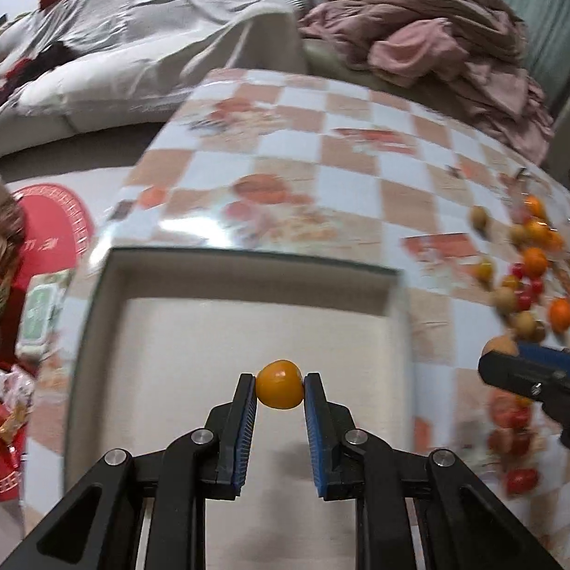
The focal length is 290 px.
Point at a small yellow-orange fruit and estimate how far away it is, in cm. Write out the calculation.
Location: (279, 384)
Edges: (276, 360), (281, 410)
Size in the image = sqrt((281 - 276)**2 + (410 - 360)**2) = 50 px
Actual size ~ 2.1 cm
Depth = focal length * actual size / size in the image = 290 * 2.1 / 50 = 12.2 cm
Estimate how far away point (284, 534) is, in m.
0.142
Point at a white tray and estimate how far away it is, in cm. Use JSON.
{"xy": [394, 288], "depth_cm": 19.7}
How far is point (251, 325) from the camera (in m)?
0.197
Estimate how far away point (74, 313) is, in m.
0.192
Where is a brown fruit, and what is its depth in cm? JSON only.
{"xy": [500, 348], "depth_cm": 12.5}
